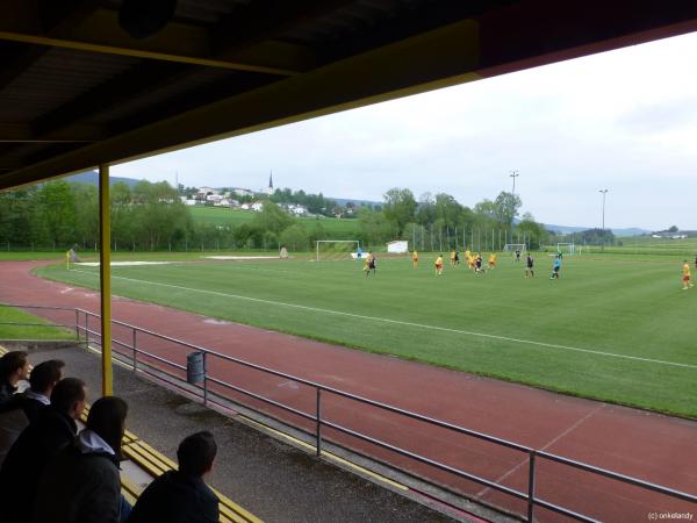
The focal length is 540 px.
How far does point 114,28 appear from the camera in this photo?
3.52m

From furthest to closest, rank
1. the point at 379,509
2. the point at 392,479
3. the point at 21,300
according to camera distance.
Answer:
the point at 21,300
the point at 392,479
the point at 379,509

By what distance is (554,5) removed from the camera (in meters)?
2.72

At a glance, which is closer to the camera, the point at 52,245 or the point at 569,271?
the point at 569,271

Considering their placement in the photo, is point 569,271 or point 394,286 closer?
point 394,286

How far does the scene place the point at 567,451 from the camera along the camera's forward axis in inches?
308

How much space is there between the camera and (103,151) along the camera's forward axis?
7.51m

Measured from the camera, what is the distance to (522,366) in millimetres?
12555

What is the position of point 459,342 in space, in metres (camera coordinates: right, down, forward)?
(3.11, 2.26, 15.23)

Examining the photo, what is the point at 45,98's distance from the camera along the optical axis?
19.7 ft

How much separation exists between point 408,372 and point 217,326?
7997 millimetres

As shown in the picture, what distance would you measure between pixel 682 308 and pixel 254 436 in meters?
20.0

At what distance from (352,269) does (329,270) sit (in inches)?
87.7

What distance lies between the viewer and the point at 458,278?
34594 millimetres

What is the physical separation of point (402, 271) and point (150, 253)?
4716 cm

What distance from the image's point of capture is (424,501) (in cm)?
557

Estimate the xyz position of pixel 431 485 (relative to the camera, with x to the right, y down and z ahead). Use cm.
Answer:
(97, 260, 632)

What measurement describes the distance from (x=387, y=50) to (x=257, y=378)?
9.01 meters

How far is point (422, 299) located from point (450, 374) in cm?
1238

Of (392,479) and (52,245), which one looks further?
(52,245)

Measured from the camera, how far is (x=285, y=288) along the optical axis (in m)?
28.7

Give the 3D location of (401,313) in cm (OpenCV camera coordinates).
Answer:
(199, 194, 2044)

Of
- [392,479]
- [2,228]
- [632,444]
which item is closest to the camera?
[392,479]
